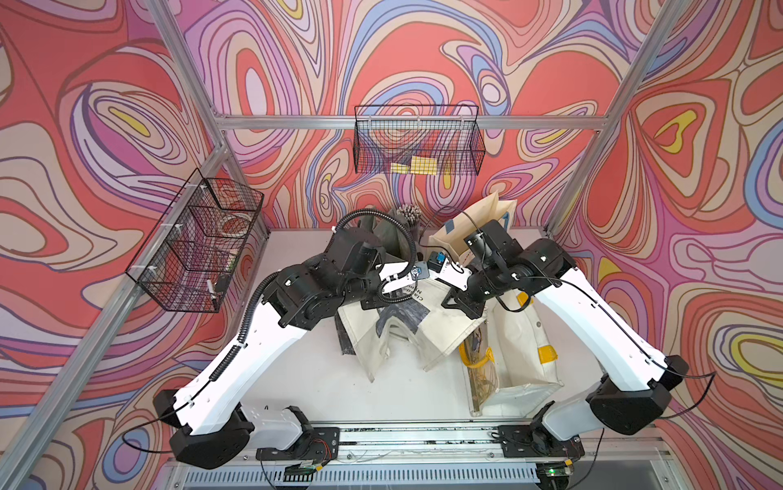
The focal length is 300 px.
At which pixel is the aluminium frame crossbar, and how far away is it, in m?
(359, 123), 0.896 m
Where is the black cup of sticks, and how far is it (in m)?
(410, 214), 1.019 m
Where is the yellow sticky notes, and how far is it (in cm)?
(421, 165), 93.7 cm
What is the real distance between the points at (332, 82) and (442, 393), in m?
0.929
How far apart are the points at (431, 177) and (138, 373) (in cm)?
99.1
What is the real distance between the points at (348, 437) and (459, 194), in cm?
88.6
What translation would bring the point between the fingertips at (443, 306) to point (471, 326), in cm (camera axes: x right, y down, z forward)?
5.8, 4.0, -2.2
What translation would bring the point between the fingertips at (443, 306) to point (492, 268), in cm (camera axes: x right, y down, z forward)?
6.9, -9.0, -13.3
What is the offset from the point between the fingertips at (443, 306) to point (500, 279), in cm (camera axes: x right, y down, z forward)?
6.4, -7.4, -18.7
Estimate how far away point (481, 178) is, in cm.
110.4
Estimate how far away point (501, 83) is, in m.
0.861
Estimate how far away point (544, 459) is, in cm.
72.8
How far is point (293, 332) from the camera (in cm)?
39.3
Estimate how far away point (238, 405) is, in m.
0.410
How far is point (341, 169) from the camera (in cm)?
105.9
